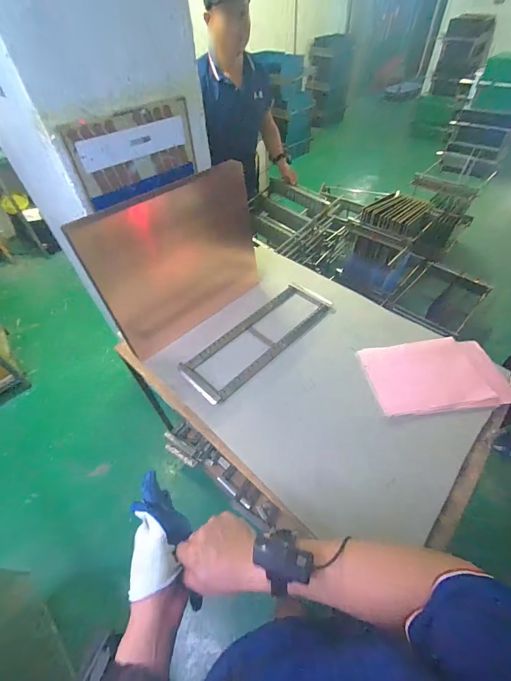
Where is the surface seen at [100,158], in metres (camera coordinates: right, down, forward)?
(-0.365, -0.429, 0.723)

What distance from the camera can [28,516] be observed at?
1.466 meters

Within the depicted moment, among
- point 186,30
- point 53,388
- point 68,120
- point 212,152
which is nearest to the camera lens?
point 68,120

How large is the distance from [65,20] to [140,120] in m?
0.202

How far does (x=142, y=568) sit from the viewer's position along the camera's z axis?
428 mm

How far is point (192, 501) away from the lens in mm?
1461

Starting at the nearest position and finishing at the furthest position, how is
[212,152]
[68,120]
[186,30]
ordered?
[68,120]
[186,30]
[212,152]

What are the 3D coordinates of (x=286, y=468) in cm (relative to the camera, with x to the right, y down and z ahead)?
(8.3, 34.4, 82.6)

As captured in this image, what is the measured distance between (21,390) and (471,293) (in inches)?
106.05

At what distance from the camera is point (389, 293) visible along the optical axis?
1857 mm

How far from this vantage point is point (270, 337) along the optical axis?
957 millimetres

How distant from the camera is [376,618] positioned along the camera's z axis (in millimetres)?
343

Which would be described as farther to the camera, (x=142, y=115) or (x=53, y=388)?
(x=53, y=388)

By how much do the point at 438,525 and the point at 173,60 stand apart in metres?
1.201

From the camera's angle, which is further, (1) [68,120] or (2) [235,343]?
(2) [235,343]

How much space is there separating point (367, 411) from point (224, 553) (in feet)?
1.687

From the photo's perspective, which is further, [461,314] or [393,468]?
[461,314]

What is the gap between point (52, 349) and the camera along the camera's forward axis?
72.07 inches

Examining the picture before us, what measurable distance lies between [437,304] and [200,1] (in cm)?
181.8

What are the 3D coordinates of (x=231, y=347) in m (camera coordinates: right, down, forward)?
(-0.075, 0.022, 0.952)

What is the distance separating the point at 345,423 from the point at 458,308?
1428 mm

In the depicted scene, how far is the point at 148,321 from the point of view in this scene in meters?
1.017

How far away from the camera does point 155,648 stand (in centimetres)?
37.4
